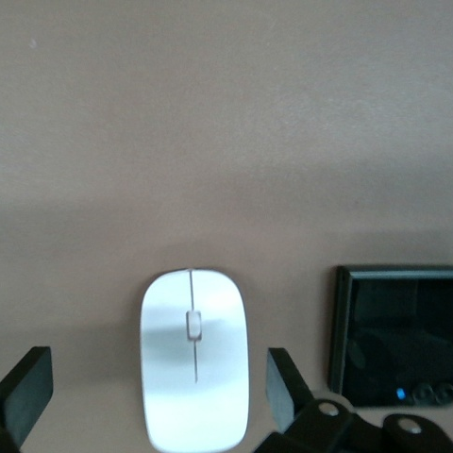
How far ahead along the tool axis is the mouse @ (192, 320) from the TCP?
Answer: 23 millimetres
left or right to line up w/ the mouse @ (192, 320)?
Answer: right
